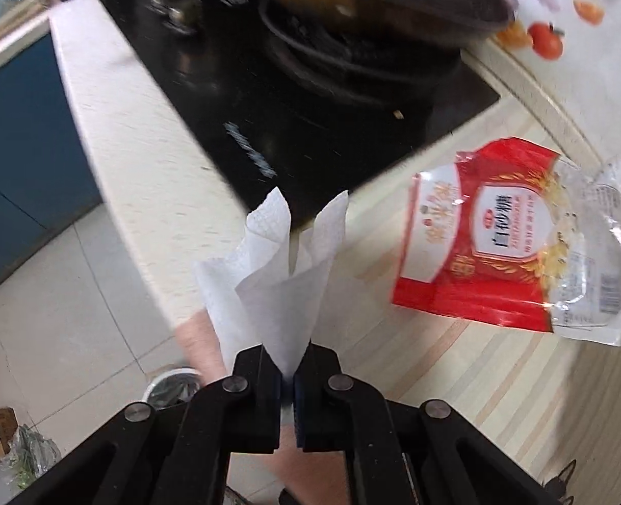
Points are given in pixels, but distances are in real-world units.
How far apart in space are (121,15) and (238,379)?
56.1cm

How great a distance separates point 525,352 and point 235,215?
303 millimetres

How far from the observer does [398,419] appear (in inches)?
2.64

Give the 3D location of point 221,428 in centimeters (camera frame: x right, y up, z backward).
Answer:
(-1.8, -3.9, -5.8)

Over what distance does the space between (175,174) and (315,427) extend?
0.794ft

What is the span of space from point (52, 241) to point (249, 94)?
1.166 metres

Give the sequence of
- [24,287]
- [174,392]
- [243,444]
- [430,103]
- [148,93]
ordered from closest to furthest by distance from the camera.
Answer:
[243,444] < [148,93] < [430,103] < [174,392] < [24,287]

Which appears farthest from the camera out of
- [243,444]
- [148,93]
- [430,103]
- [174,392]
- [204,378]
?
[174,392]

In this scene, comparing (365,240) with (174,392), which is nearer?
(365,240)

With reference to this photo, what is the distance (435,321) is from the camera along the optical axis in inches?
9.38

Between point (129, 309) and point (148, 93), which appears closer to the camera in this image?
point (148, 93)

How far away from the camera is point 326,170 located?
26.4 centimetres

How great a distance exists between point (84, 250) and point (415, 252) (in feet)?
3.819

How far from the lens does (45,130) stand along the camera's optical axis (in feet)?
1.832

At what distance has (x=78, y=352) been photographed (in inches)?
32.64

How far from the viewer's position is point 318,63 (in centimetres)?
27.2

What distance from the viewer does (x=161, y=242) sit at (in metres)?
0.227

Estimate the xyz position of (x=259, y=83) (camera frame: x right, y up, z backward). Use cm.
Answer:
(-5.1, 17.6, -28.8)

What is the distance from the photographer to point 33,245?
0.835 metres

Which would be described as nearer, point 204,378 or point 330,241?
point 330,241

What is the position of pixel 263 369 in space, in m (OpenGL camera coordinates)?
(-0.013, -0.035, -0.087)

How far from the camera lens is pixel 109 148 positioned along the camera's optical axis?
247 millimetres

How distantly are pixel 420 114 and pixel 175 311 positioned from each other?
313 millimetres
